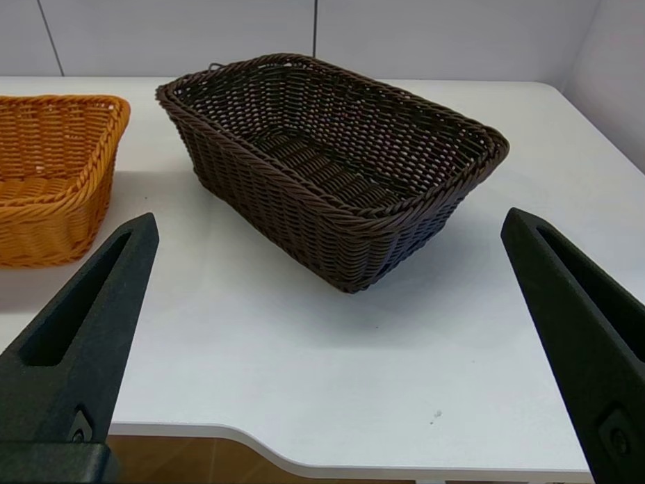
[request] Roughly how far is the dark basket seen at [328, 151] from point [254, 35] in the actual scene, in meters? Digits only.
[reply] 0.276
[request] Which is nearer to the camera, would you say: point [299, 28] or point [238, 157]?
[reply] point [238, 157]
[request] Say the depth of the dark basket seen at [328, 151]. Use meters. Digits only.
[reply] 0.486
